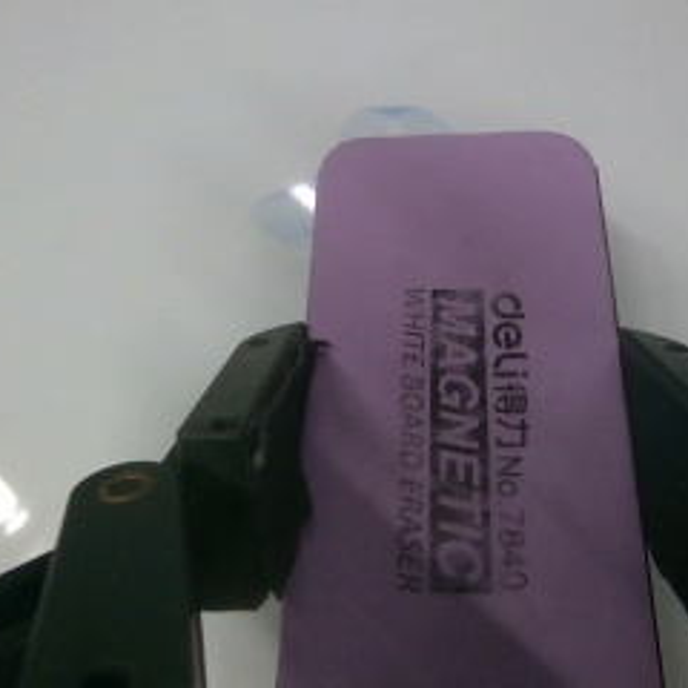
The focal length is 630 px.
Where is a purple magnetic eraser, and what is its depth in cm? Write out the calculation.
Position in the image: (468, 583)
Edges: (308, 411), (623, 411)
Size in pixels = 623 - 308 = 315 px
Actual size ≈ 4.2 cm
Depth = focal length * actual size / size in pixels = 630 * 4.2 / 315 = 8.4 cm
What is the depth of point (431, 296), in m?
0.089
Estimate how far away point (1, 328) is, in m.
0.136
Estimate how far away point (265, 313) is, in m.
0.134
